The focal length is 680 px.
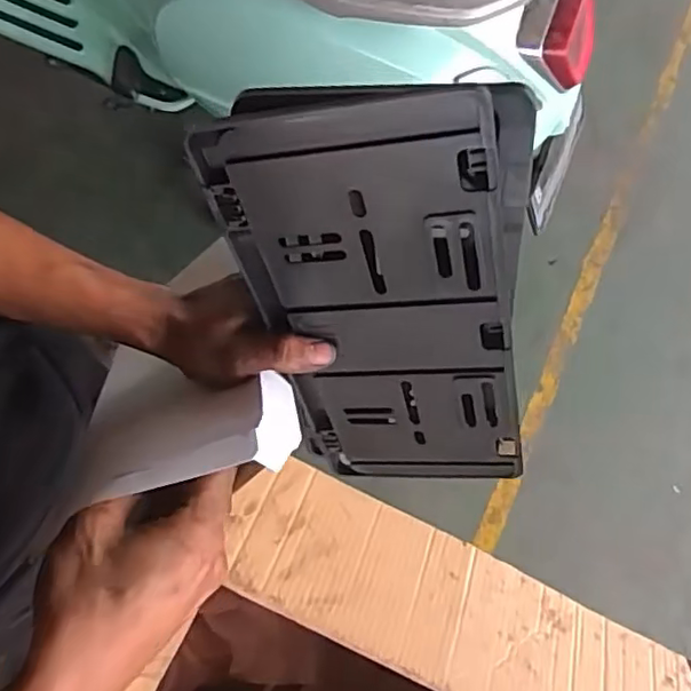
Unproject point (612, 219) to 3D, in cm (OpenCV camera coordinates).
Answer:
(61.0, -28.9, 154.3)

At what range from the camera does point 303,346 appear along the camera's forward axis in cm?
39.0

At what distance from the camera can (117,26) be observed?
44.14 inches

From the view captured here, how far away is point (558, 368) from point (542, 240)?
29.5cm

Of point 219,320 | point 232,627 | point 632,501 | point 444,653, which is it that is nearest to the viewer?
point 219,320

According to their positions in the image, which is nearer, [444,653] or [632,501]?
[444,653]

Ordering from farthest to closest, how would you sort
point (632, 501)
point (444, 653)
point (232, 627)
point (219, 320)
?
point (632, 501) > point (232, 627) > point (444, 653) > point (219, 320)

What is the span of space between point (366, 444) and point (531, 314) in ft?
3.767

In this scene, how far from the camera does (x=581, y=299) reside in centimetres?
151.6

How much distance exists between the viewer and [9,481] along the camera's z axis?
1.349 feet

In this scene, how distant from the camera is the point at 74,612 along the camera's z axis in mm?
300

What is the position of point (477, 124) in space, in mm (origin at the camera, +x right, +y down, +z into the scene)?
(55, -92, 280)

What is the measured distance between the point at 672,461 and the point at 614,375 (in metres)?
0.217

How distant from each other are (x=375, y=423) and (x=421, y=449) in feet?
0.131

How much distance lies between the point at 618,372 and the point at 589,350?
78mm

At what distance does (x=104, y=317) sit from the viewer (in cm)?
42.5

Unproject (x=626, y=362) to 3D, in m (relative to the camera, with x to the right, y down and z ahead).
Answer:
(0.630, 0.037, 1.516)

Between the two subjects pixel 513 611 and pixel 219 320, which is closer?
pixel 219 320

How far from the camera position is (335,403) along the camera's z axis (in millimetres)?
443

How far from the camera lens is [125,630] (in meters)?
0.304

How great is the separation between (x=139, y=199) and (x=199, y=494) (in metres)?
1.232

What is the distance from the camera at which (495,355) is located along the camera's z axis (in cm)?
38.3
